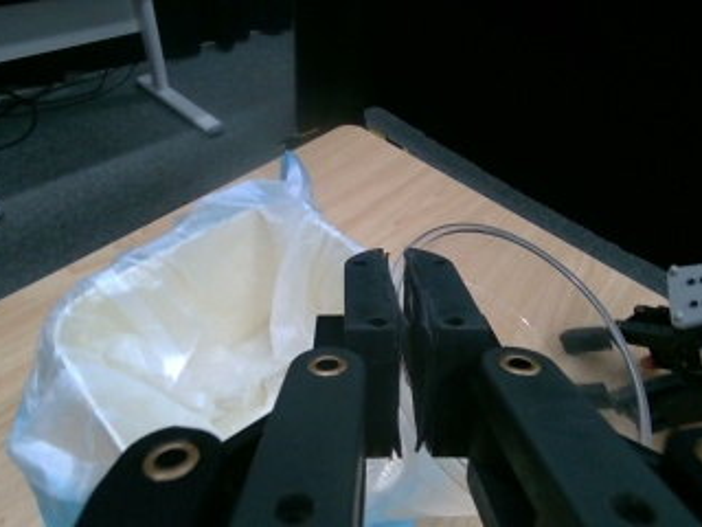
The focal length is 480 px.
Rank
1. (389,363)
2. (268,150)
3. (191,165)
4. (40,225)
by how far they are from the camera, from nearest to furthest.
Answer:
(389,363) < (40,225) < (191,165) < (268,150)

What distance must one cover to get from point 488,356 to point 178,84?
2.126 meters

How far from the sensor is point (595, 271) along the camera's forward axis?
1.653ft

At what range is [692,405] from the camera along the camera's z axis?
0.322 metres

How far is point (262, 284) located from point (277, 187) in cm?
7.9

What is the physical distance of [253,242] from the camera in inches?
12.33

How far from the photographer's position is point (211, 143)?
1.677 meters

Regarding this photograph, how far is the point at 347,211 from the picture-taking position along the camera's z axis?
53.0cm

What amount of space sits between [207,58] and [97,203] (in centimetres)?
102.2

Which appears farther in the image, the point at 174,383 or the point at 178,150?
the point at 178,150

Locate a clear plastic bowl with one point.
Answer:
(540,330)

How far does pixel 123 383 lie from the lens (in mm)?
229

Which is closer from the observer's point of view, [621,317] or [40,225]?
[621,317]

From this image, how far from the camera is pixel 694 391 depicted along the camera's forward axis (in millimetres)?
321

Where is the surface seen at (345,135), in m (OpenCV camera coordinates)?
(-0.007, -0.171, 0.636)

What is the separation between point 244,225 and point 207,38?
7.401 ft

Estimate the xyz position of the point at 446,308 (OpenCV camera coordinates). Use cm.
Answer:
(1.7, 0.8, 8.6)

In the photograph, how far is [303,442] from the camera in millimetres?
57
